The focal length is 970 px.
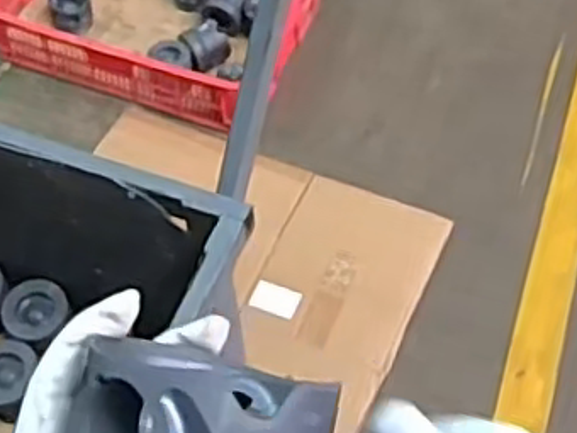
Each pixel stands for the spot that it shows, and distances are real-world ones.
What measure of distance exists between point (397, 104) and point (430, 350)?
481 millimetres

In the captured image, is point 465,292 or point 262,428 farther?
point 465,292

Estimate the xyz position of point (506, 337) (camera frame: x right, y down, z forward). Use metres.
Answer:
(0.353, 0.196, 1.602)

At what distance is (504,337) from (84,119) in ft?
3.00

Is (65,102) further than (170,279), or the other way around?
(65,102)

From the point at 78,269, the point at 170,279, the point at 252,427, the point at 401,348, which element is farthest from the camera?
the point at 401,348

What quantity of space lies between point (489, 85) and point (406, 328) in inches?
22.00

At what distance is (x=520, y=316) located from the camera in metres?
1.62

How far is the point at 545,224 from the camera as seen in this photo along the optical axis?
1699mm

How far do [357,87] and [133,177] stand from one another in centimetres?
91.1

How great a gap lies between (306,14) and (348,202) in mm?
443

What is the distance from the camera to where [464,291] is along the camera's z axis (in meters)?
1.65

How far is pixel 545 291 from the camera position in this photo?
1627 mm

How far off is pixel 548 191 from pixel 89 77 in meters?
0.90

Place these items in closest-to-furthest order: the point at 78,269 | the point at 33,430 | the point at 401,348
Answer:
the point at 33,430 < the point at 78,269 < the point at 401,348

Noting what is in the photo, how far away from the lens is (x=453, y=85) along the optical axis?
1876mm

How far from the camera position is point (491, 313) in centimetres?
162.6

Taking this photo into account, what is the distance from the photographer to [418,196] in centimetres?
179.3

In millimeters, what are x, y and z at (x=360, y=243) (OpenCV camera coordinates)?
(124, 47, 1688)

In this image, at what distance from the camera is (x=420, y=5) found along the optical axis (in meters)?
2.03

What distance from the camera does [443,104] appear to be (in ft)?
5.89

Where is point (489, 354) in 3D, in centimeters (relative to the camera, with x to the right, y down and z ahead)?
(32.2, 22.1, 158.3)

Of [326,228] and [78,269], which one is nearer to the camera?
[78,269]
